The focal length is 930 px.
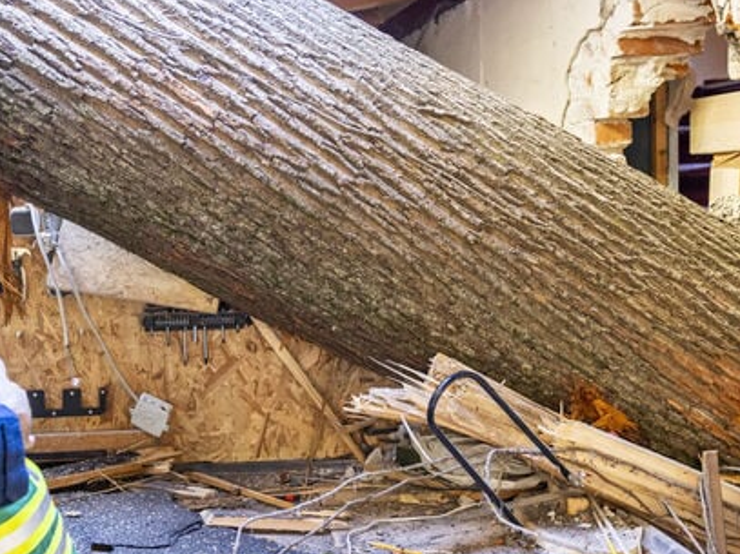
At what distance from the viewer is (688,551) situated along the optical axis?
2.15 metres

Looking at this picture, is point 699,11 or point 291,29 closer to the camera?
point 291,29

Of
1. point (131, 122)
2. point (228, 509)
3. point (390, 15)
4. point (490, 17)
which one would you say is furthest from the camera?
point (390, 15)

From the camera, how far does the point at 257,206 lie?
2190 millimetres

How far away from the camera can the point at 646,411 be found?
2.40m

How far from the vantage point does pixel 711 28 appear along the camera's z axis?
3797mm

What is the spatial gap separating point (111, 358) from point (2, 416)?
167cm

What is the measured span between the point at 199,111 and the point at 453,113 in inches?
24.5

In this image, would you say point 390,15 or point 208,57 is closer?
point 208,57

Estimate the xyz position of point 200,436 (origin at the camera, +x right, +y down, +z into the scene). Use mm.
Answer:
(-545, 511, 2967)

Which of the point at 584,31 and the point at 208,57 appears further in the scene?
the point at 584,31

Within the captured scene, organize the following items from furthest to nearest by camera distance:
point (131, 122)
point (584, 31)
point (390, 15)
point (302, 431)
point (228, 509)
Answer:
1. point (390, 15)
2. point (584, 31)
3. point (302, 431)
4. point (228, 509)
5. point (131, 122)

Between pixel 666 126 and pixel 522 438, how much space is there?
9.30 feet

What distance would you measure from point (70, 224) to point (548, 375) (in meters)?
1.49

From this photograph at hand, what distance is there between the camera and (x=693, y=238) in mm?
2376

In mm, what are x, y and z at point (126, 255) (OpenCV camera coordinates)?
(-752, -68, 2818)

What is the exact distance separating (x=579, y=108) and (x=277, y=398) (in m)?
1.73

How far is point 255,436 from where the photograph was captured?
9.81 feet

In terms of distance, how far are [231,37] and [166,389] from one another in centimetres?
126

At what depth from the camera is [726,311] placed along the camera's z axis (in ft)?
7.59

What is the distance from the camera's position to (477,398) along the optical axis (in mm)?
2331

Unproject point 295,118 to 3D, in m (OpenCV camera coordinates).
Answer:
(-0.18, -0.37, 2.15)

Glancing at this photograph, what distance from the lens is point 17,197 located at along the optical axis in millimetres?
2664
